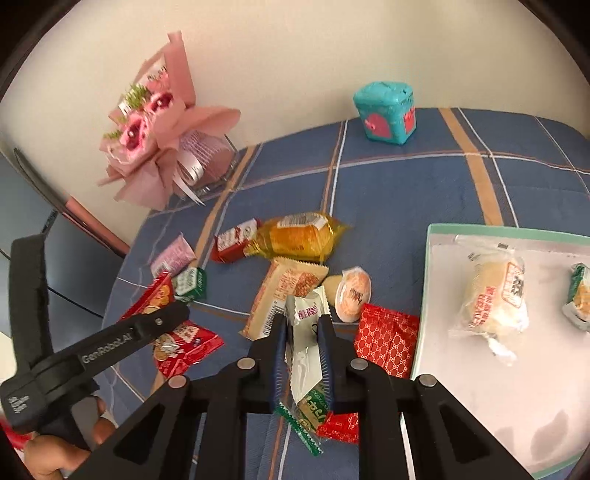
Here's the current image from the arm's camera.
Between the soft wrapped bun at (490, 295) and the tray at (428, 288), the more distant from the lens is the tray.
Between the teal toy box at (385, 111) and the round jelly cup at (352, 294), the more distant from the lens is the teal toy box.
Between the pink paper bouquet at (155, 129) and the thin white packet at (306, 355), the more distant from the lens is the pink paper bouquet.
Between the flat red packet at (387, 342) and the puffy yellow bread bag at (299, 236), the more distant from the lens is the puffy yellow bread bag.
The physical length of the puffy yellow bread bag at (299, 236) comes to roughly 9.6cm.
From the image, the width of the puffy yellow bread bag at (299, 236) is estimated at 5.0cm.
